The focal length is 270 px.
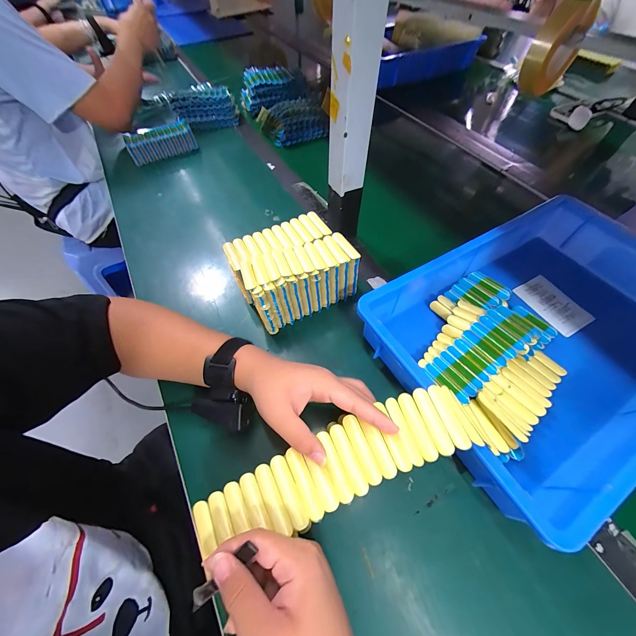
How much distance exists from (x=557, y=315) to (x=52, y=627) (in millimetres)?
658

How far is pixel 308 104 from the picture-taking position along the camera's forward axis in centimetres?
70.6

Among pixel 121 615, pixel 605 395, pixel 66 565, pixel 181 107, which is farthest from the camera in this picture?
pixel 181 107

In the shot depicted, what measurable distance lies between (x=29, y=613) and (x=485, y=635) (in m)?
0.37

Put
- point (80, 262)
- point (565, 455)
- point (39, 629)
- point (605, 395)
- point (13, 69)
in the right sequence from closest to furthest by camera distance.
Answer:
point (39, 629) → point (565, 455) → point (605, 395) → point (13, 69) → point (80, 262)

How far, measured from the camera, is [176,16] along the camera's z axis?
1.18 metres

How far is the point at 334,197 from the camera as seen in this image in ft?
1.48

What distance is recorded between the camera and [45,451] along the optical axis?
27.0 cm

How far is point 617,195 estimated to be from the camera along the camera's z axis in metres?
0.89

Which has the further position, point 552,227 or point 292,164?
point 292,164

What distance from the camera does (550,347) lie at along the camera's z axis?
39.1 cm

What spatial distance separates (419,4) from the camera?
1298 millimetres

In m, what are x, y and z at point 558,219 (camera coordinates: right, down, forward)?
(0.413, -0.168, 0.471)

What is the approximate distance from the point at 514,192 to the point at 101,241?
1.35 meters

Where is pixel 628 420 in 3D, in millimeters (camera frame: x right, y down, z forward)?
(353, 117, 313)

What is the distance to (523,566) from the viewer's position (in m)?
0.27

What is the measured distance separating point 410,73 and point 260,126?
0.52m

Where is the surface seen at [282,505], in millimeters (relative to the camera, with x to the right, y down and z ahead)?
(-31, 167, 244)

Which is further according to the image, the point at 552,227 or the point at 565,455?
the point at 552,227

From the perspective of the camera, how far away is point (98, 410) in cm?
115.0

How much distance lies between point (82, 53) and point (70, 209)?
18.61 inches

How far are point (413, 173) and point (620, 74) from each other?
0.81m

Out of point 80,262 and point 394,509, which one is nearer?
point 394,509
